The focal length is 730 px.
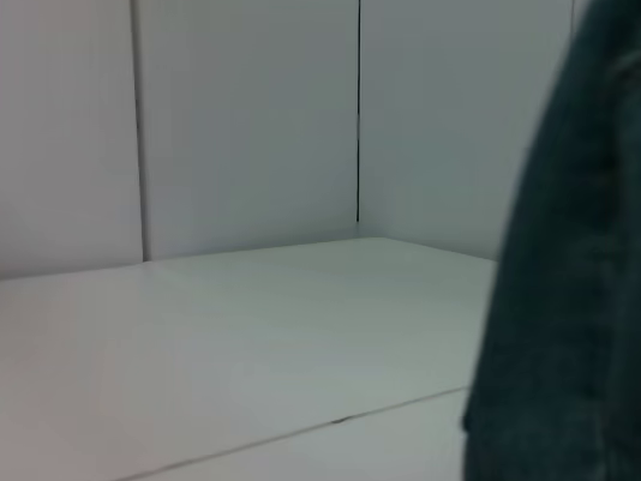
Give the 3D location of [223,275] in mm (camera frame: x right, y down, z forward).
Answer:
(-117, 42, 890)

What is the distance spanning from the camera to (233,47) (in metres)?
1.031

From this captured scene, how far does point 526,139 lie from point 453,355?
454 mm

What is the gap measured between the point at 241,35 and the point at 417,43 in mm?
254

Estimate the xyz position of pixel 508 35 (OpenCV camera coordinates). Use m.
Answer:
(0.243, -0.266, 0.950)

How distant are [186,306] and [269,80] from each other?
44.8cm

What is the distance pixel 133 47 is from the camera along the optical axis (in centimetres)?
95.1

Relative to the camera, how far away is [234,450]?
1.359 feet

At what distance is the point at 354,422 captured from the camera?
1.467 ft

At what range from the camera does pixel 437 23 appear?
1.042 m

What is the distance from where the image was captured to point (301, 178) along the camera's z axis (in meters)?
1.123

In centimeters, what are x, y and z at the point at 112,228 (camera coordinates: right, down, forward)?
(-27.0, -1.6, 95.9)

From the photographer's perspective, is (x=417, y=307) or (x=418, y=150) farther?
(x=418, y=150)

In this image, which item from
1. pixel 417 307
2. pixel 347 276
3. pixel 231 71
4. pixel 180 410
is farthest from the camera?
pixel 231 71

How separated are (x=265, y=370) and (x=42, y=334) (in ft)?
0.750

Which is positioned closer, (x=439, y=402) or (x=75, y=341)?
(x=439, y=402)

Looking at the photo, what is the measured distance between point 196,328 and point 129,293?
0.171 meters

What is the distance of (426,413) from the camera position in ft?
1.509

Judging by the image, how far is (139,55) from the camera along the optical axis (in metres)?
0.957

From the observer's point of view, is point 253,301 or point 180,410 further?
point 253,301

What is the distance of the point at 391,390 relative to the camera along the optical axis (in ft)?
1.644

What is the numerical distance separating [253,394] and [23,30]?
0.597 metres

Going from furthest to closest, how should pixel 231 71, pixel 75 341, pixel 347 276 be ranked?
pixel 231 71, pixel 347 276, pixel 75 341
